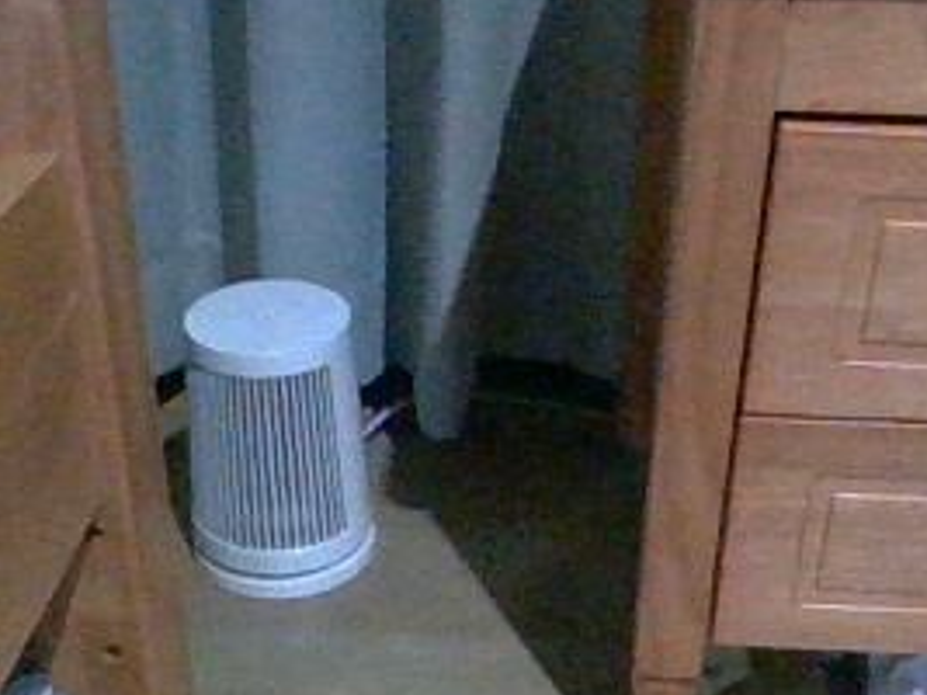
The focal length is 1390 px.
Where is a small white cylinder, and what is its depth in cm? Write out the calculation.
Pixel: (276, 446)
Edge pixels: (255, 284), (291, 595)
Span in the image = sqrt((291 - 255)**2 + (595 - 284)**2) = 313 px
True span ~ 22.1 cm
Distance = focal length * true span / span in the image = 1390 * 22.1 / 313 = 98.1 cm
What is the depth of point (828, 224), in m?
0.62
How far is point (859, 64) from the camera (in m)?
0.58
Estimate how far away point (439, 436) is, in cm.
112.5
